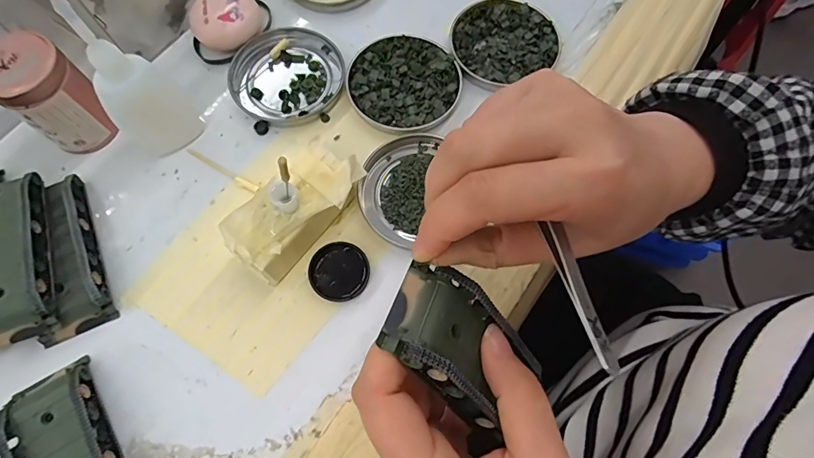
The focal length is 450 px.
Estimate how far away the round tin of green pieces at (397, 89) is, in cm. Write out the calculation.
Edges: (346, 82), (462, 82)
True span ≈ 8.2 cm
Span in the image = 462 - 346 = 116 px
Depth = focal length × true span / span in the image = 450 × 8.2 / 116 = 31.8 cm
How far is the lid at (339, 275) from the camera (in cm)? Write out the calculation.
Edges: (307, 271), (370, 271)
True span ≈ 3.8 cm
Span in the image = 370 - 307 = 63 px
Depth = focal length × true span / span in the image = 450 × 3.8 / 63 = 27.1 cm
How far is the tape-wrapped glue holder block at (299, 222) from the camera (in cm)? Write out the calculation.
Edges: (353, 155), (253, 269)
True span ≈ 9.1 cm
Span in the image = √((353 - 253)² + (269 - 155)²) = 152 px
Depth = focal length × true span / span in the image = 450 × 9.1 / 152 = 26.9 cm
